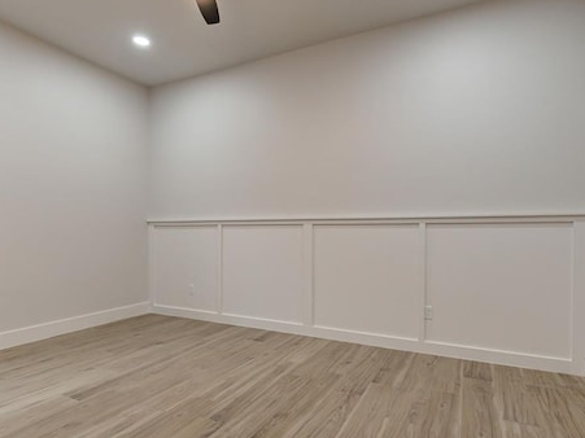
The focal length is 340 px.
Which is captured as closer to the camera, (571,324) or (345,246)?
(571,324)

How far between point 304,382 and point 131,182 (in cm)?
315

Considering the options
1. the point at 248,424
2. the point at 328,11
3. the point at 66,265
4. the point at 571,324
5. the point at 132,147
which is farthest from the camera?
the point at 132,147

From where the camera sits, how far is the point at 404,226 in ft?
9.47

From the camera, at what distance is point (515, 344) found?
8.12ft

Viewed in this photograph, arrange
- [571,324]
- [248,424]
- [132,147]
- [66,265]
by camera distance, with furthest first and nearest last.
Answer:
[132,147] > [66,265] > [571,324] > [248,424]

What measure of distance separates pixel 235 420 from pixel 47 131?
10.5 ft

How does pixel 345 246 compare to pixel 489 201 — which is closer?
pixel 489 201

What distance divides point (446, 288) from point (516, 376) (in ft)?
2.41

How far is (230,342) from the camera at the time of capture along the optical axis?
120 inches

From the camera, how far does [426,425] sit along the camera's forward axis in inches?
67.6

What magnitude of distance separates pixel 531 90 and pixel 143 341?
12.4ft

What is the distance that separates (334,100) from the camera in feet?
10.6

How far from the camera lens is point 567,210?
2.39 metres

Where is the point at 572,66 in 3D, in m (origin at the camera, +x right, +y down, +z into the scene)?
(1.98, -1.07, 2.42)

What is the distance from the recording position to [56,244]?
3372mm

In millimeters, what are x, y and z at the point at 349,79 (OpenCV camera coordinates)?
(527, -1274, 3176)

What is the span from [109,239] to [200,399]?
2533 mm

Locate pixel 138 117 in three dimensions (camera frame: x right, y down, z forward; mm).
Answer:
(-1868, -1228, 4219)

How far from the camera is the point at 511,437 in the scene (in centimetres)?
161

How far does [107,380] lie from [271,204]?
204cm

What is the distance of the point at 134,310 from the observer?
13.3ft

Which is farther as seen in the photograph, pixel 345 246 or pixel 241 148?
pixel 241 148
